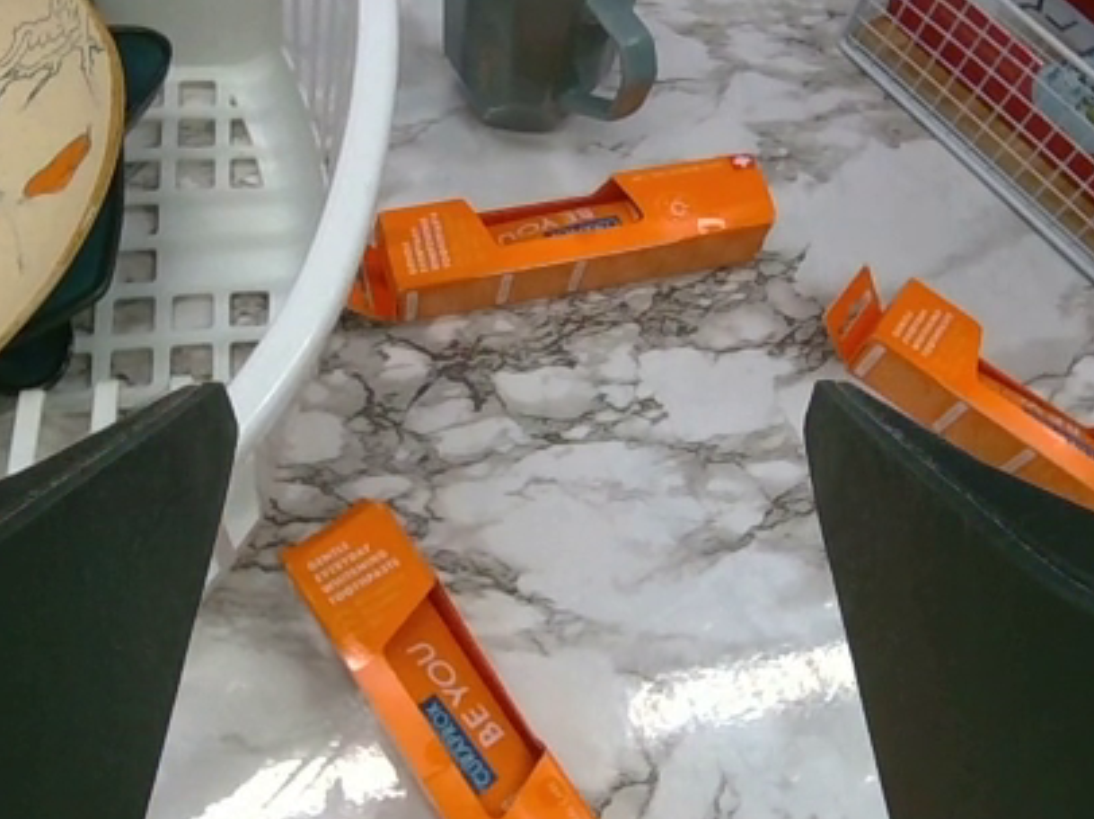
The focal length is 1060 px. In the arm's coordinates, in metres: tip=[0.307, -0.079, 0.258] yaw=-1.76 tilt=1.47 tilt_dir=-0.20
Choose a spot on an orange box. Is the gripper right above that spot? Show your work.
Orange box: pixel (502, 793)
Where the gripper would land: (442, 715)
Offset right in the picture ~ 0.019 m
Offset up in the picture ~ -0.022 m
Picture right, in the arm's axes = (cos(yaw), sin(yaw)) = (cos(-1.76), sin(-1.76)) = (-0.188, -0.982)
Picture up, in the arm's axes = (-sin(yaw), cos(yaw)) = (0.982, -0.188)
Move = offset right * picture right + offset up * picture up = 0.019 * (-0.188, -0.982) + (-0.022) * (0.982, -0.188) = (-0.025, -0.015) m
New position = tip + move = (0.307, -0.079) + (-0.025, -0.015) = (0.282, -0.094) m
Distance to move = sqrt((-0.025)**2 + (-0.015)**2) = 0.029 m
Lined up (within 0.02 m)? 0.029 >= 0.02, so no
